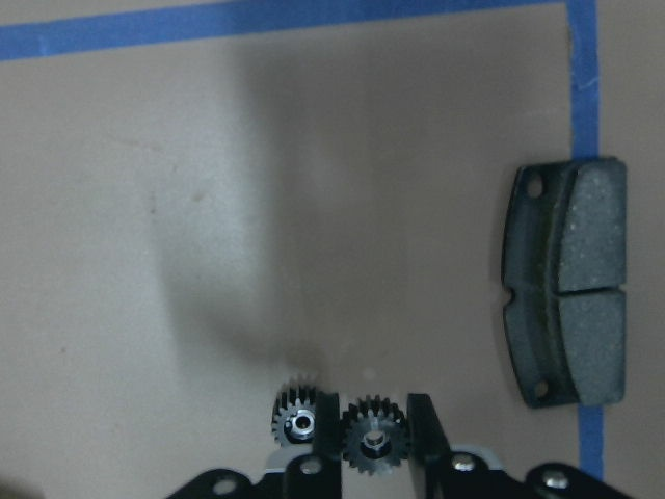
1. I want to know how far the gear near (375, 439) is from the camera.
Close to 5 in.
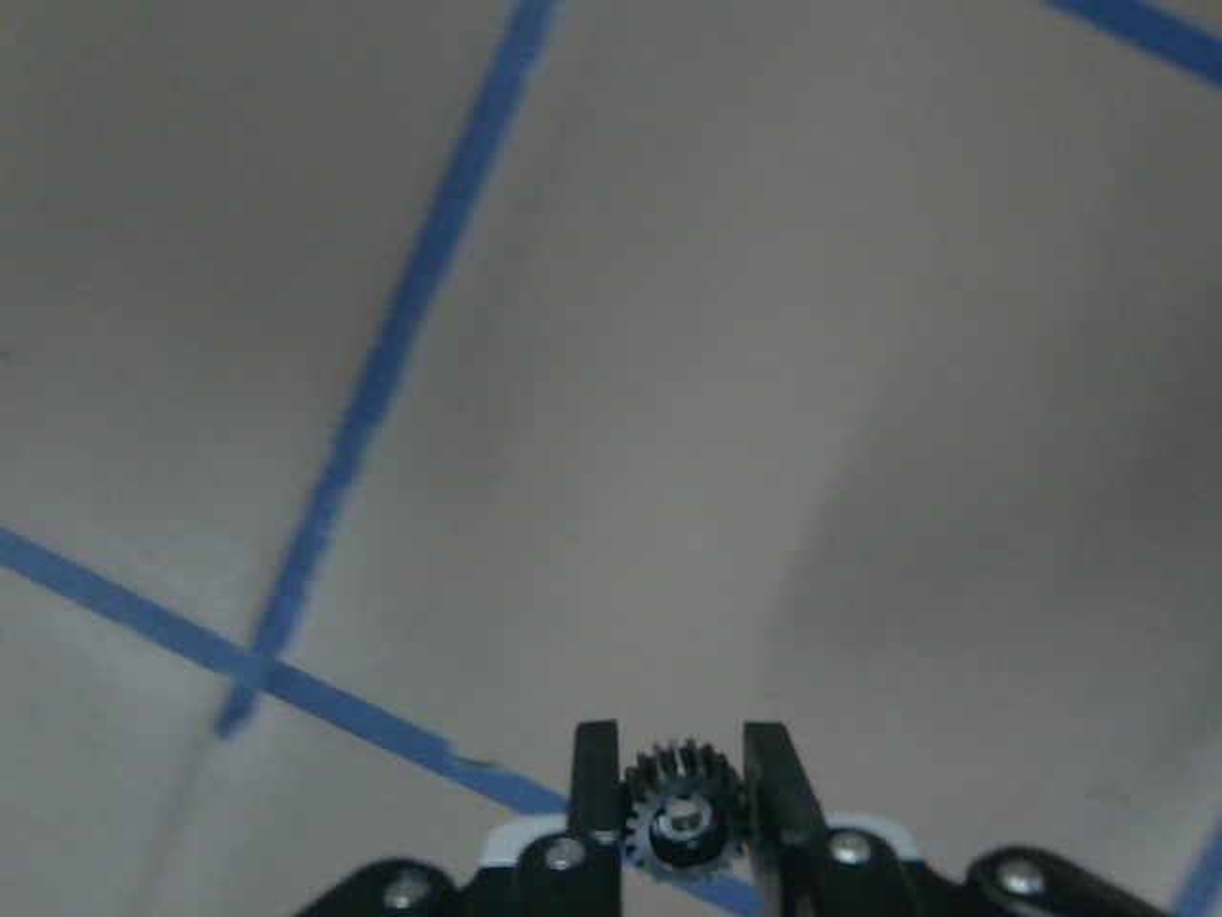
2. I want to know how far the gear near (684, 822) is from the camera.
Close to 5 in.
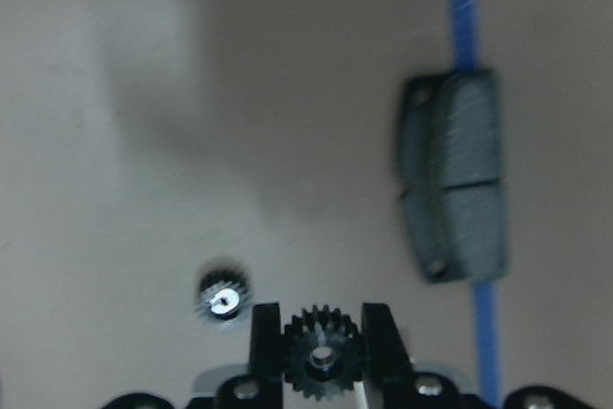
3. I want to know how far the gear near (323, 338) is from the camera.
Close to 5 in.
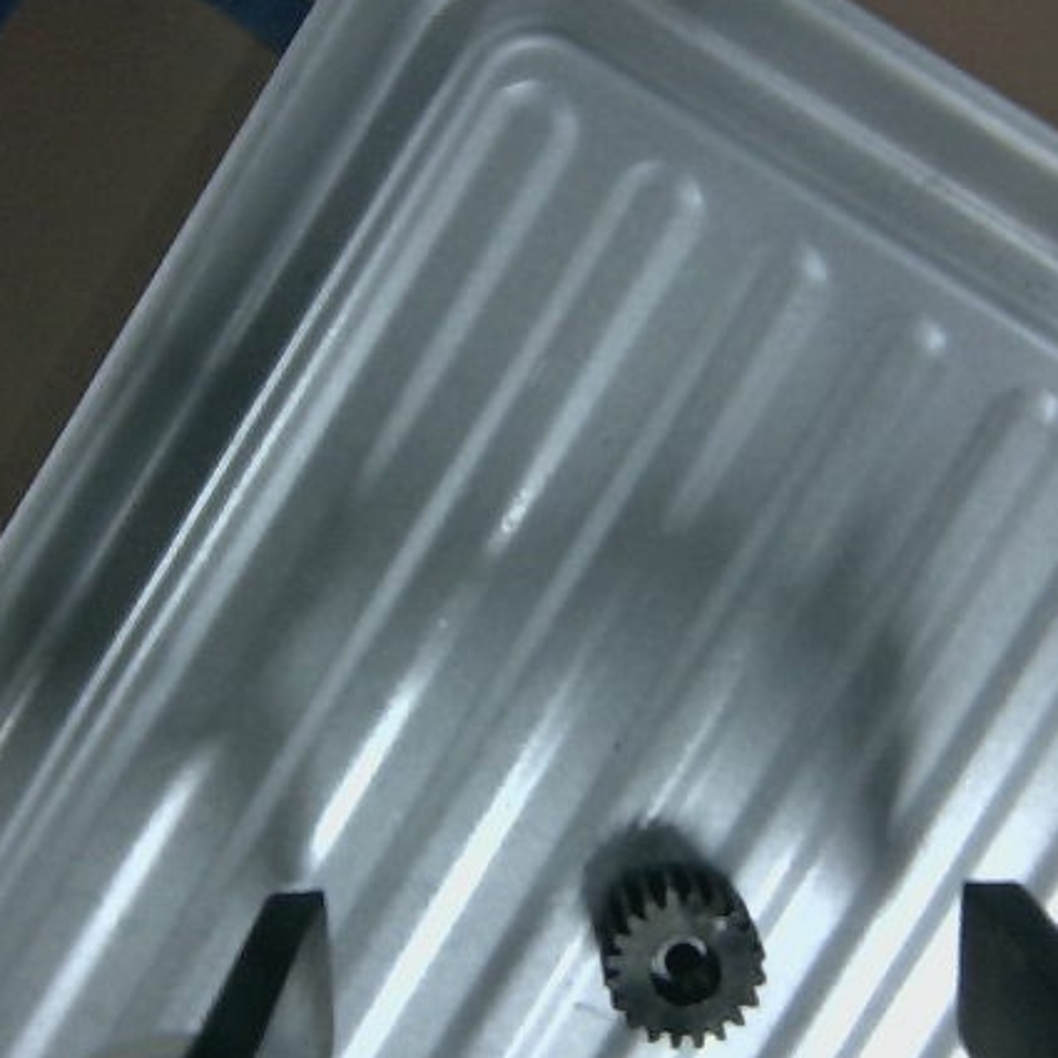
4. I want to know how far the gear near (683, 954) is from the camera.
Close to 6 in.
